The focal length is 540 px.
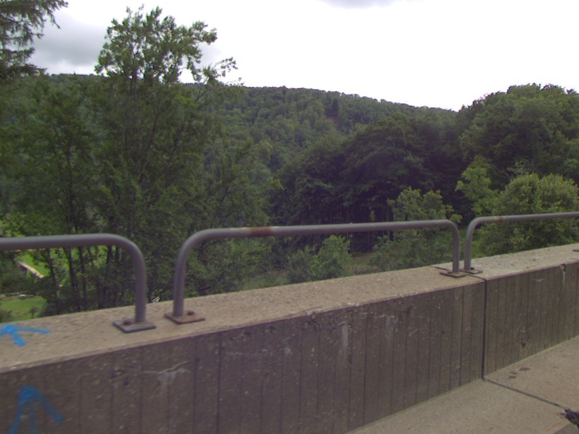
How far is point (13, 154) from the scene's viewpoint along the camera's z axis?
21.1 m

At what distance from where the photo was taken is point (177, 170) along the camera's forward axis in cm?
2374

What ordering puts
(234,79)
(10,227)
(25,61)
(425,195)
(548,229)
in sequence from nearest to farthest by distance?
(10,227), (25,61), (234,79), (425,195), (548,229)

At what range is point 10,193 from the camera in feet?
60.6

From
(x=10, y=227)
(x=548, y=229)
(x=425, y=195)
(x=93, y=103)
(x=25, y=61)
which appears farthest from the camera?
(x=548, y=229)

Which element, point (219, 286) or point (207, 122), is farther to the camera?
point (219, 286)

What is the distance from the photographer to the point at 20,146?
22297 millimetres

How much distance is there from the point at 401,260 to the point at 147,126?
67.0 feet

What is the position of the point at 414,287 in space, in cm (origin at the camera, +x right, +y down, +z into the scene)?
(852, 460, 3752)

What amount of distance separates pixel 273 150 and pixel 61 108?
30.3 ft

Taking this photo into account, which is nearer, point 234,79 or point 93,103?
point 93,103

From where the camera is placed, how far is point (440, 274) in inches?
1433

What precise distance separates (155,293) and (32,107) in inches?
367

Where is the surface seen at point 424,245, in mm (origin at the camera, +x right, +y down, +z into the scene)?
(10881, 2163, 44368)

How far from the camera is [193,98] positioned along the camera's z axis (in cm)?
2301

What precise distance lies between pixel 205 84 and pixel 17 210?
27.8 feet

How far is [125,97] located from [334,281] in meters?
61.8

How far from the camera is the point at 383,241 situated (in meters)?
42.3

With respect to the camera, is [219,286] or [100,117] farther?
[219,286]

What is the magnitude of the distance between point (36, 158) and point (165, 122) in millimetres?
6516

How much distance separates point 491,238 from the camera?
5683 centimetres

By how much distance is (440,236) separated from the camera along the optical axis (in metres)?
38.6

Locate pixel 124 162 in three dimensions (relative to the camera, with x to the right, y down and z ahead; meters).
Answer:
(-5.88, -1.87, 19.24)
